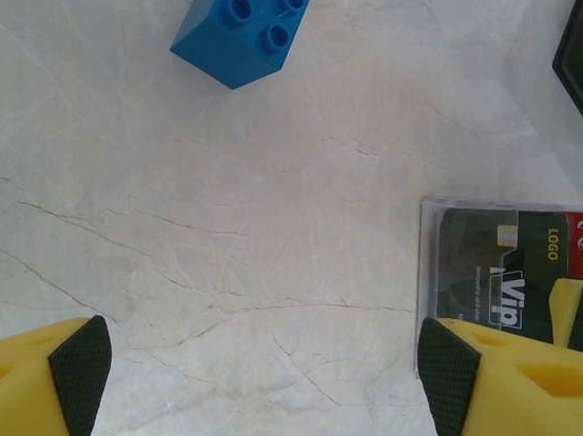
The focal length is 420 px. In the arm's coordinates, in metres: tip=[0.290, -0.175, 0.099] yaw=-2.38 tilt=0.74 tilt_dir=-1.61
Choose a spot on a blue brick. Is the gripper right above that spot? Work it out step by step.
Blue brick: at (241, 22)
Where the gripper would land: (147, 281)
Offset right in the picture: about 0.016 m
Offset up in the picture: about 0.090 m
Picture right, in the arm's axes = (cos(yaw), sin(yaw)) = (cos(-2.38), sin(-2.38)) = (-0.724, -0.690)
Picture up, in the arm's axes = (-sin(yaw), cos(yaw)) = (0.690, -0.724)
Move = offset right * picture right + offset up * picture up = 0.016 * (-0.724, -0.690) + 0.090 * (0.690, -0.724) = (0.051, -0.076) m
Goal = tip + move = (0.290, -0.175) + (0.051, -0.076) = (0.341, -0.251) m
Length of the move = sqrt(0.051^2 + (-0.076)^2) = 0.092 m
Lined up (within 0.02 m)? 0.092 >= 0.02, so no
